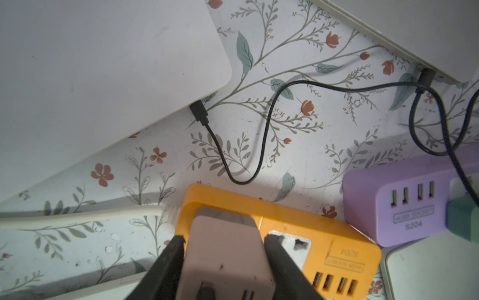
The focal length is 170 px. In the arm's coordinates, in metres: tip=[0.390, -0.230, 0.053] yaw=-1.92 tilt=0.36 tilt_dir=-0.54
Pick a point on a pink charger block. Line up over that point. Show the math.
Pink charger block: pixel (225, 265)
Where the gripper would land: (228, 243)
Gap right in the image: about -0.003 m
Gap up in the image: about 0.012 m (measured in the arm's xy plane; from this camera angle, the point appears below the landing spot)
Image right, in the arm's axes = (cos(yaw), sin(yaw)) = (cos(-1.92), sin(-1.92)) = (-0.342, -0.940)
Image up, in the arm's axes = (-sin(yaw), cos(yaw)) = (0.940, -0.342)
Move = gap right * image right + gap up * image up = -0.003 * (-0.342, -0.940) + 0.012 * (0.940, -0.342) = (0.012, -0.001) m
New position = tip + move = (0.390, -0.230) + (0.012, -0.001) = (0.402, -0.231) m
Distance to move = sqrt(0.012^2 + (-0.001)^2) = 0.012 m
Lined up before the move (within 0.02 m)? 0.012 < 0.02, so yes
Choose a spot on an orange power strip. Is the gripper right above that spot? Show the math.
Orange power strip: pixel (323, 241)
Where the gripper would land: (228, 243)
Gap right in the image: about 0.071 m
Gap up in the image: about -0.017 m
Image right, in the arm's axes = (cos(yaw), sin(yaw)) = (cos(-1.92), sin(-1.92)) = (-0.342, -0.940)
Image up, in the arm's axes = (-sin(yaw), cos(yaw)) = (0.940, -0.342)
Move = gap right * image right + gap up * image up = 0.071 * (-0.342, -0.940) + (-0.017) * (0.940, -0.342) = (-0.040, -0.061) m
New position = tip + move = (0.390, -0.230) + (-0.040, -0.061) = (0.350, -0.291) m
Distance to move = sqrt((-0.040)^2 + (-0.061)^2) = 0.073 m
Lined up (within 0.02 m)? 0.073 >= 0.02, so no
